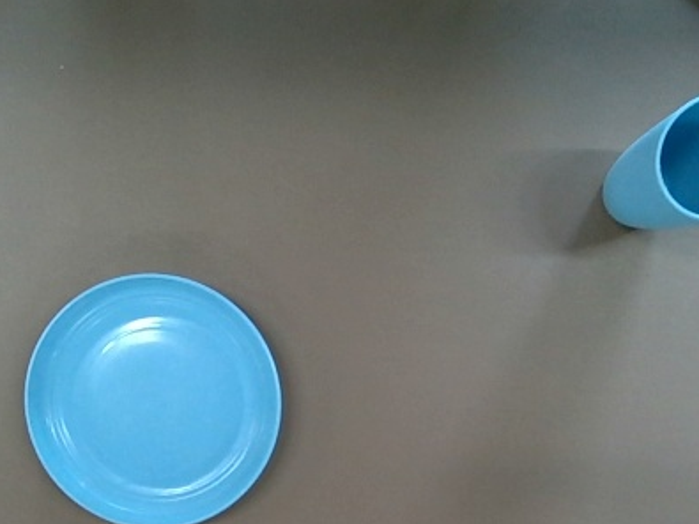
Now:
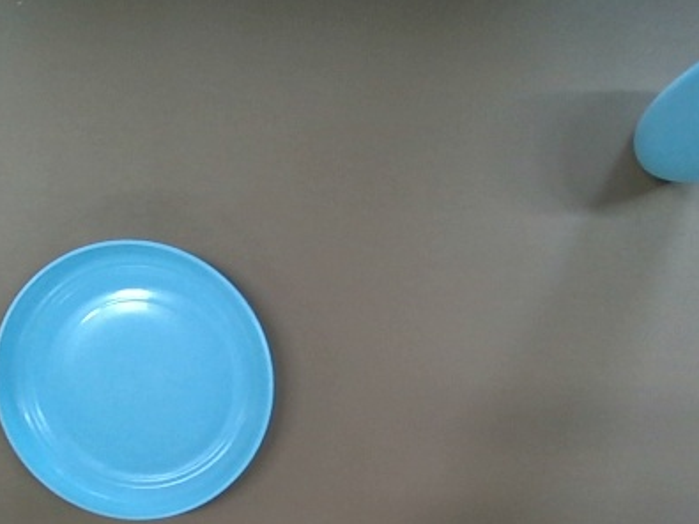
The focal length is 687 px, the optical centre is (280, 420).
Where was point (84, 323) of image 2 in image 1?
[109, 348]
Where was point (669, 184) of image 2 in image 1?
[635, 231]
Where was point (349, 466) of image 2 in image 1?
[349, 482]
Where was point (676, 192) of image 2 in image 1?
[641, 237]
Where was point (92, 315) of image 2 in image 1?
[117, 342]
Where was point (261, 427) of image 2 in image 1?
[269, 444]
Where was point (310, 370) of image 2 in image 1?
[314, 393]
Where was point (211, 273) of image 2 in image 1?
[226, 304]
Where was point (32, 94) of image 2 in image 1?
[70, 145]
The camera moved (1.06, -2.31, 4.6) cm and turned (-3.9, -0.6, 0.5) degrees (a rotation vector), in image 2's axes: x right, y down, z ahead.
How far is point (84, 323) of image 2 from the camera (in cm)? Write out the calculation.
Match in image 1: (109, 348)
Lens distortion: small
With the camera's turn undone = (109, 348) rotated by (3.9, 0.6, -0.5) degrees = (114, 302)
Disparity in x = 114 - 84 = 30 px
Pixels from centre = 114 - 280 = -166 px
Depth = (focal length * move right - pixels from centre * move ahead) / disparity = (687 * 1.06 - (-166) * 4.6) / 30 = (728.22 - (-763.6)) / 30 = 1491.82 / 30 = 49.7 cm
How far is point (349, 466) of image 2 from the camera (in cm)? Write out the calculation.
Match in image 1: (349, 482)
Lens distortion: small
With the camera's turn undone = (349, 482) rotated by (3.9, 0.6, -0.5) degrees = (356, 434)
Disparity in y = 434 - 466 = -32 px
Pixels from centre = 434 - 420 = 14 px
Depth = (focal length * move down - pixels from centre * move ahead) / disparity = (687 * (-2.31) - 14 * 4.6) / (-32) = (-1586.97 - 64.4) / (-32) = -1651.37 / (-32) = 51.6 cm
